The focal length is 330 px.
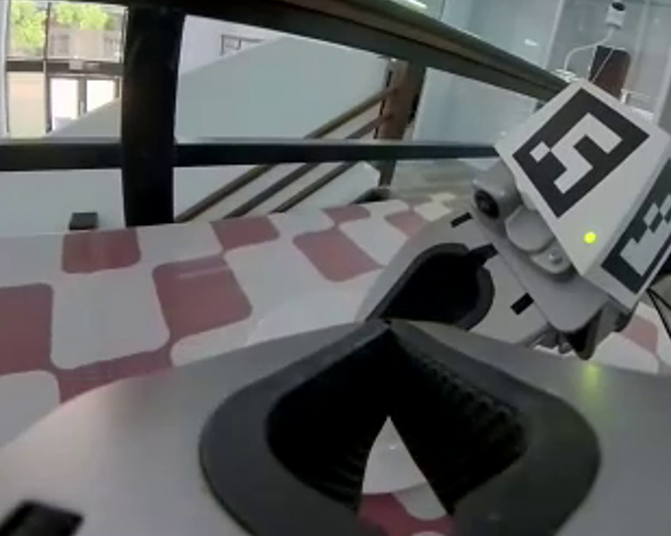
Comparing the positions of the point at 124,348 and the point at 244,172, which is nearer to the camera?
the point at 124,348

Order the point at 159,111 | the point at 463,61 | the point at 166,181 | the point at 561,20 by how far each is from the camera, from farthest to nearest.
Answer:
the point at 561,20, the point at 463,61, the point at 166,181, the point at 159,111

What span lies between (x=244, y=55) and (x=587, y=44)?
11.069ft

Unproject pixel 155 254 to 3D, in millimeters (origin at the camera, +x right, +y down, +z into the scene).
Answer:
(-168, -6, 300)

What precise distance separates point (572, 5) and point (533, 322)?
4112 millimetres

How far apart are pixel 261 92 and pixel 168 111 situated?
5.663 ft

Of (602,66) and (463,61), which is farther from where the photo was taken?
(602,66)

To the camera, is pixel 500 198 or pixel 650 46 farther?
pixel 650 46

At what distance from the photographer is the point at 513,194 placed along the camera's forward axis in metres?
0.150

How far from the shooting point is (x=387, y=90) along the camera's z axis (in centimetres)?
214.3

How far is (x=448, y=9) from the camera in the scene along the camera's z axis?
297.7 centimetres

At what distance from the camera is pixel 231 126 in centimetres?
182.0

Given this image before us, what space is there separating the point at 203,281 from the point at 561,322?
0.872 ft

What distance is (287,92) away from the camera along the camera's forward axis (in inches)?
73.24

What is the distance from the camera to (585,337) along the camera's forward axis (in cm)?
14.2

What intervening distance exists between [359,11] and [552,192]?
38.7cm

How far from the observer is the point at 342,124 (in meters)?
2.173

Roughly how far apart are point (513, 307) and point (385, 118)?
239.9cm

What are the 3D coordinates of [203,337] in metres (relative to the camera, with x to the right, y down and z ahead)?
(-0.096, 0.053, 0.246)

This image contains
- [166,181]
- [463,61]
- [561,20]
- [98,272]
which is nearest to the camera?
[98,272]

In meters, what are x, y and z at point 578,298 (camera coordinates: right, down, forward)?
(0.110, 0.020, 0.132)

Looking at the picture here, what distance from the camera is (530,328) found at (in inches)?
5.83

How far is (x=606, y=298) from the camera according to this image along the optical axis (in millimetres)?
123
